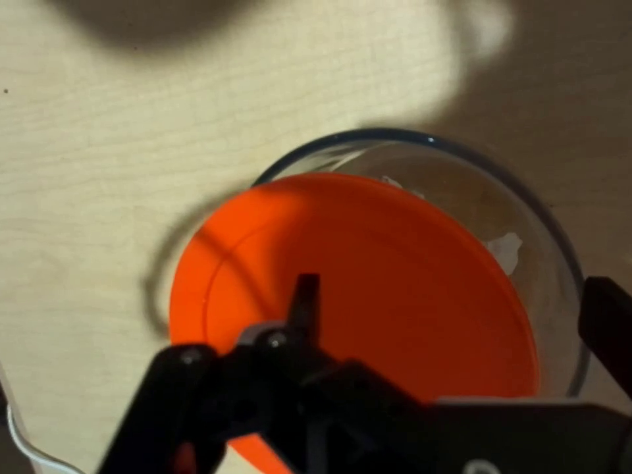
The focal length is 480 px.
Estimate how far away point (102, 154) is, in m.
0.304
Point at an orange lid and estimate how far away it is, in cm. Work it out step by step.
Location: (422, 315)
Edges: (190, 242), (527, 320)
Span in the image = √((527 - 190)² + (320 - 242)²) = 346 px
Real span ≈ 13.1 cm
Distance from the camera = focal length · real span / span in the image = 480 · 13.1 / 346 = 18.2 cm
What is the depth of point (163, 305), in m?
0.330
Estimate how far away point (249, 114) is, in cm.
26.1
